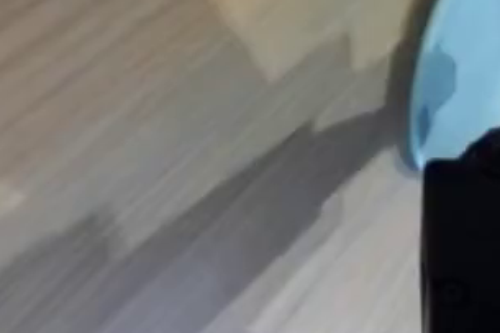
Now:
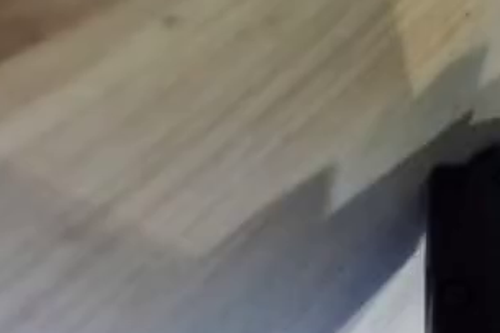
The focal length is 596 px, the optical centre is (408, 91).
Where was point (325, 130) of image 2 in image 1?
[182, 15]
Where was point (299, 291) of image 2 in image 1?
[203, 179]
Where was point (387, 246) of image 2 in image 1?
[307, 160]
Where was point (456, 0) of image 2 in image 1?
out of view
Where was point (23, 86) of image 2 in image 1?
out of view
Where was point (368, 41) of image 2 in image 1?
out of view
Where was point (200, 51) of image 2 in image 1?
out of view
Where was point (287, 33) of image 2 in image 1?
out of view
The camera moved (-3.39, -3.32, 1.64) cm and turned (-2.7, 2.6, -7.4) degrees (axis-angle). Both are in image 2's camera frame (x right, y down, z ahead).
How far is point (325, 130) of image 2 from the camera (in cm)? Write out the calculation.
Match in image 1: (182, 15)
Lens distortion: small
Without the rotation = (182, 15) rotated by (2.7, -2.6, 7.4) degrees = (162, -46)
Shift in y = -46 − 130 = -176 px
Pixels from centre = -46 − 91 = -137 px
Depth = (focal length × move down − pixels from centre × move ahead) ÷ shift = (596 × (-3.32) − (-137) × 1.64) ÷ (-176) = (-1978.72 − (-224.68)) ÷ (-176) = -1754.04 ÷ (-176) = 10.0 cm
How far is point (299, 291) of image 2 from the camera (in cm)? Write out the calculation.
Match in image 1: (203, 179)
Lens distortion: small
Without the rotation = (203, 179) rotated by (2.7, -2.6, 7.4) degrees = (165, 123)
Shift in y = 123 − 291 = -168 px
Pixels from centre = 123 − 91 = 32 px
Depth = (focal length × move down − pixels from centre × move ahead) ÷ shift = (596 × (-3.32) − 32 × 1.64) ÷ (-168) = (-1978.72 − 52.48) ÷ (-168) = -2031.2 ÷ (-168) = 12.1 cm
